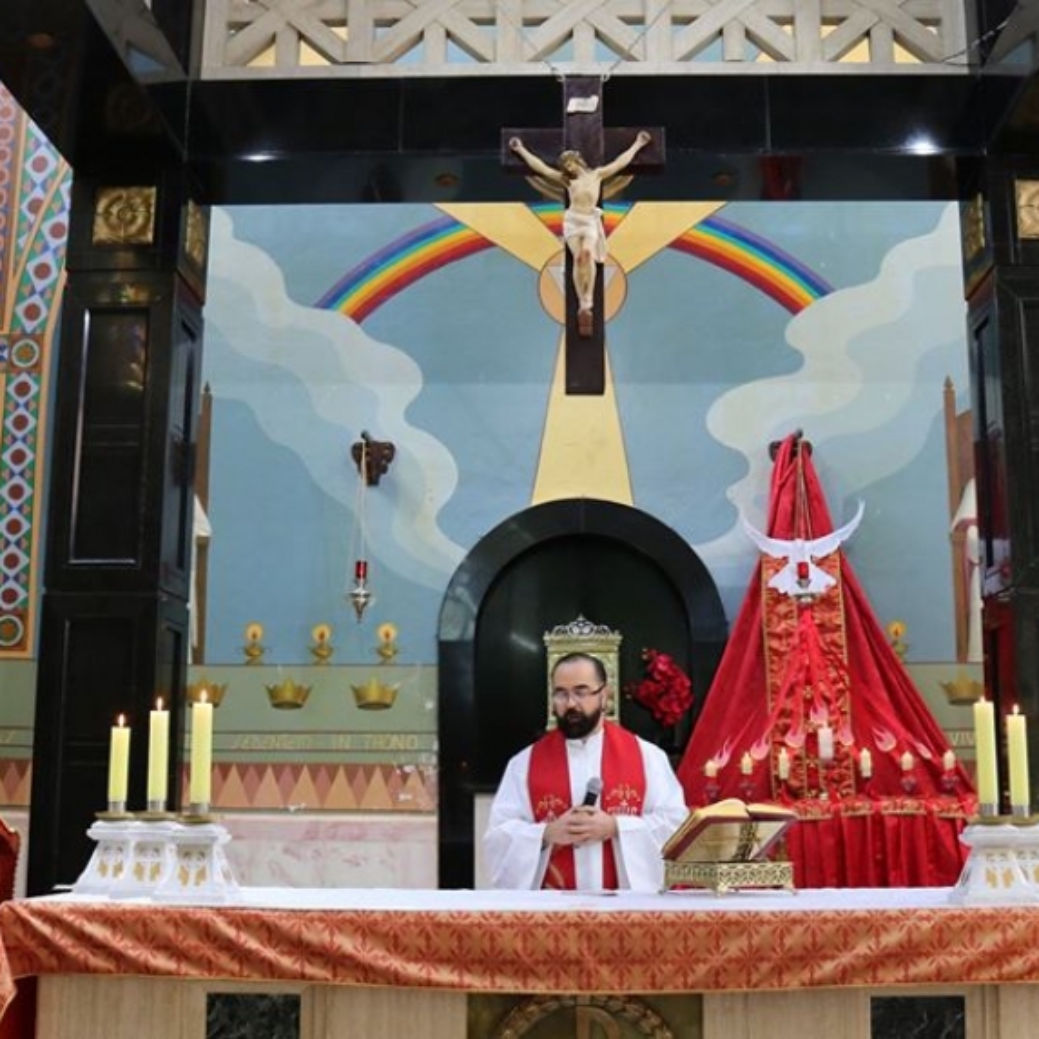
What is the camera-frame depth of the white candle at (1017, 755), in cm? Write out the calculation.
Opposite edges: (1014, 705), (1021, 818)
Physical size across the line of sight: about 34.1 cm
Size in pixels = sqrt((1021 - 1014)^2 + (818 - 705)^2) = 113 px
Focal length: about 1560 px
Distance = focal length * physical size / size in pixels = 1560 * 34.1 / 113 = 470.8 cm
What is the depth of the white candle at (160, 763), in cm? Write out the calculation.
Opposite edges: (160, 699), (156, 814)
Physical size across the line of sight: about 35.0 cm
Size in pixels = sqrt((160 - 156)^2 + (814 - 699)^2) = 115 px
Distance = focal length * physical size / size in pixels = 1560 * 35.0 / 115 = 474.8 cm
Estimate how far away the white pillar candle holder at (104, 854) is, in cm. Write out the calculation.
Opposite edges: (116, 819), (95, 895)
Physical size across the line of sight: about 23.8 cm
Size in pixels = sqrt((116 - 95)^2 + (895 - 819)^2) = 79 px
Distance = focal length * physical size / size in pixels = 1560 * 23.8 / 79 = 470.0 cm
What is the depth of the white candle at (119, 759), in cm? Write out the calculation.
Opposite edges: (121, 715), (116, 815)
Physical size across the line of sight: about 30.7 cm
Size in pixels = sqrt((121 - 116)^2 + (815 - 715)^2) = 100 px
Distance = focal length * physical size / size in pixels = 1560 * 30.7 / 100 = 478.9 cm
